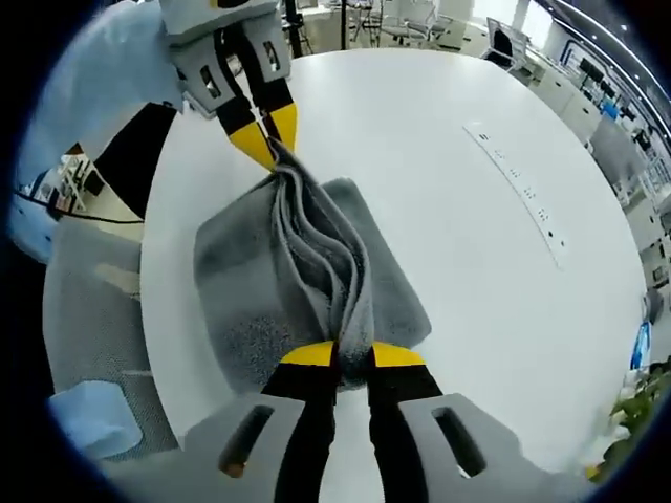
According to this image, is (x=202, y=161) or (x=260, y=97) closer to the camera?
(x=260, y=97)

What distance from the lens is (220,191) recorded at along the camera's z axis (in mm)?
261

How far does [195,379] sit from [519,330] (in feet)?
1.212

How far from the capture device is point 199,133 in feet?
1.072

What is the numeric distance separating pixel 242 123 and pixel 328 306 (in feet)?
0.441

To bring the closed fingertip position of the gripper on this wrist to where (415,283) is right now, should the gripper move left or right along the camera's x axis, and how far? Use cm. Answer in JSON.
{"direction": "right", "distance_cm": 5.8}

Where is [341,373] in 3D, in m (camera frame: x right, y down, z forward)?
(-0.002, 0.065, 0.097)

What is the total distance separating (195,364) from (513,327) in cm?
35.6

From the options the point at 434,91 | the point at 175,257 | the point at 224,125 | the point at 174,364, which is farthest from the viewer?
the point at 434,91

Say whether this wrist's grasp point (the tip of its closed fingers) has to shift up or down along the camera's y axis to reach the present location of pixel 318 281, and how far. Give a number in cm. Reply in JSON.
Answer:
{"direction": "up", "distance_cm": 3.3}

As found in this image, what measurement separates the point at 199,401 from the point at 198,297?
12.5 cm

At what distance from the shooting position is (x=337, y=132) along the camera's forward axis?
29.7cm

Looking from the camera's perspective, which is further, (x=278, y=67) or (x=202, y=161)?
(x=202, y=161)

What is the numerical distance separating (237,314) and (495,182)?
0.364 metres

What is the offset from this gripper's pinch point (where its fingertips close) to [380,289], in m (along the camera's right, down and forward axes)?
(0.019, -0.015, 0.064)

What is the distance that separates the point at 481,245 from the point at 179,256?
14.62 inches

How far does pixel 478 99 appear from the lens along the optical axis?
36.5 centimetres

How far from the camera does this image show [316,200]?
0.486 ft

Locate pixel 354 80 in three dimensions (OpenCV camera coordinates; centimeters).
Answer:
(1.9, -34.7, 37.4)

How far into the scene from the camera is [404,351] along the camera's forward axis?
0.301 ft

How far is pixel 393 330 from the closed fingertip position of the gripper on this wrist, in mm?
59

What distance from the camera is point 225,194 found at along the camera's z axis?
10.16 inches

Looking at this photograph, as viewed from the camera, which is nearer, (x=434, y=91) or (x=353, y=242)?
(x=353, y=242)

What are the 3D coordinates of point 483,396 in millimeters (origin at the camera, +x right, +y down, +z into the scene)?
(146, 162, 156)

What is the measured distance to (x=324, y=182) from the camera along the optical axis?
25.8cm

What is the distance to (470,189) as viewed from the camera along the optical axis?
25.5cm

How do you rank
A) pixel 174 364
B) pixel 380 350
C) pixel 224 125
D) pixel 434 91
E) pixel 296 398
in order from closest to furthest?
1. pixel 296 398
2. pixel 380 350
3. pixel 224 125
4. pixel 174 364
5. pixel 434 91
